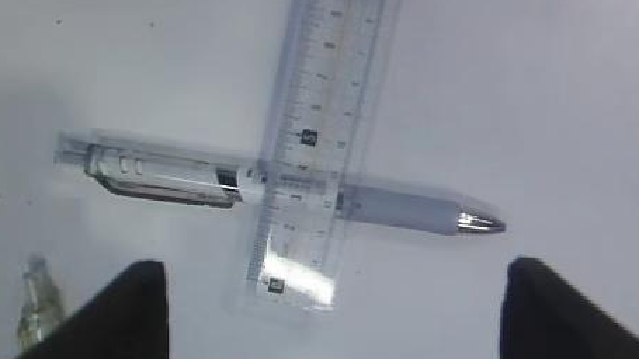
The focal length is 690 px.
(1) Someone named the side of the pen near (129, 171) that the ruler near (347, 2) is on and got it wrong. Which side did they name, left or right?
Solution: left
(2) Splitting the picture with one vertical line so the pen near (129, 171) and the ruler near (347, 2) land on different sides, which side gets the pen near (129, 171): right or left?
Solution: left
